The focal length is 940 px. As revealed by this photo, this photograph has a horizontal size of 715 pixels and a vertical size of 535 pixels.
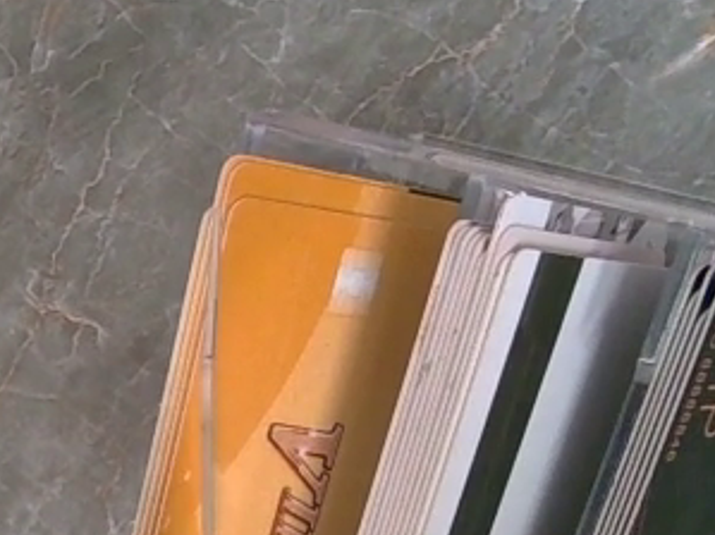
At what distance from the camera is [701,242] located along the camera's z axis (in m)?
0.154

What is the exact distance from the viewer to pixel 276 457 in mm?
151

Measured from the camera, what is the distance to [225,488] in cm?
14.9

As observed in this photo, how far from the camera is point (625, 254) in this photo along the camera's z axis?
15.4 cm

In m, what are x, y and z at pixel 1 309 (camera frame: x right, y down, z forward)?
(-0.083, 0.009, 0.210)

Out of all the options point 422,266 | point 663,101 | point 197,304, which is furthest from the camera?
point 663,101

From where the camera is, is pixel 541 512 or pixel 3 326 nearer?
pixel 541 512

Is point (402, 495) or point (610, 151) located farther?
point (610, 151)

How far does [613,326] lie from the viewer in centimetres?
15.5

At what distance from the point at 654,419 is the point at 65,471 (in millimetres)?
131

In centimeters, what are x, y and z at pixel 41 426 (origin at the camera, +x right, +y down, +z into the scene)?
(-7.5, 3.7, 21.3)

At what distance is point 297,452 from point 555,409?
42 millimetres

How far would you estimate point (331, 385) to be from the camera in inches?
6.06

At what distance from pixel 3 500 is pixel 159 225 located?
0.259 feet

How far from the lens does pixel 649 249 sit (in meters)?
0.155

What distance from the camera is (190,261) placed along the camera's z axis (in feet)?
0.676

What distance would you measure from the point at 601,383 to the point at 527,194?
36 mm
